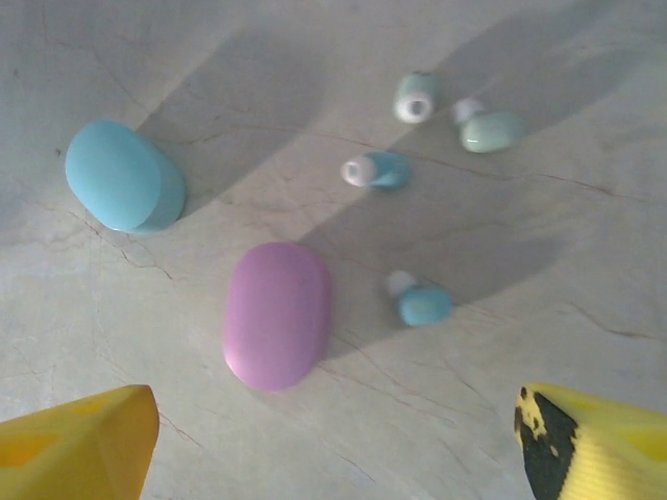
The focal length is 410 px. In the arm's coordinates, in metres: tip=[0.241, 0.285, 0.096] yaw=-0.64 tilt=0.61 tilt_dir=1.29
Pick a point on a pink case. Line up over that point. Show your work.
Pink case: at (278, 299)
Going straight down, the gripper lands at: (381, 354)
Gap right in the picture ≈ -0.037 m
Gap up in the picture ≈ 0.024 m
Picture right, in the arm's axes = (cos(yaw), sin(yaw)) = (cos(-0.64), sin(-0.64)) = (0.802, -0.597)
Picture up, in the arm's axes = (-sin(yaw), cos(yaw)) = (0.597, 0.802)
Move = gap right · picture right + gap up · picture up = -0.037 · (0.802, -0.597) + 0.024 · (0.597, 0.802) = (-0.015, 0.041) m
Goal = tip + move = (0.241, 0.285) + (-0.015, 0.041) = (0.226, 0.326) m
Length of the move = √((-0.015)² + 0.041²) = 0.044 m
Lined up before the move (within 0.02 m)? 0.044 ≥ 0.02, so no
